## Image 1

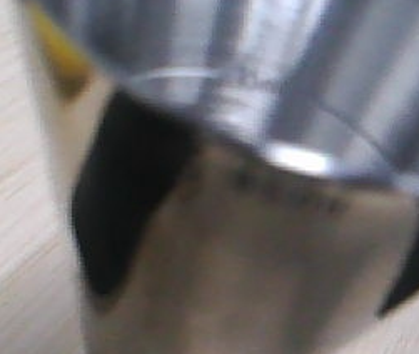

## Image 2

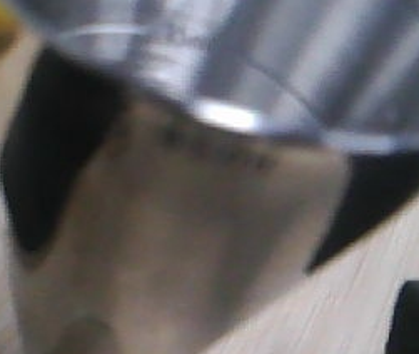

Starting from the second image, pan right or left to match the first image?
left
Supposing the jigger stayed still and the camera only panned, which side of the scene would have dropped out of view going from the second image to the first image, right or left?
right
